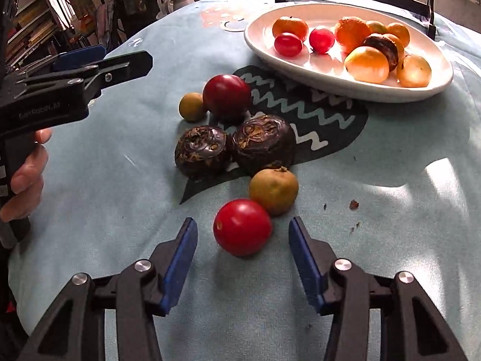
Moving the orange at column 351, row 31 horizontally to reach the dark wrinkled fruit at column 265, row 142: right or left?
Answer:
left
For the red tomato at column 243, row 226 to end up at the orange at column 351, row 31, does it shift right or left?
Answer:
right
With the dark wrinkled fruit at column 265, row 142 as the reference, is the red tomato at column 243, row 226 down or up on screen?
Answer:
down
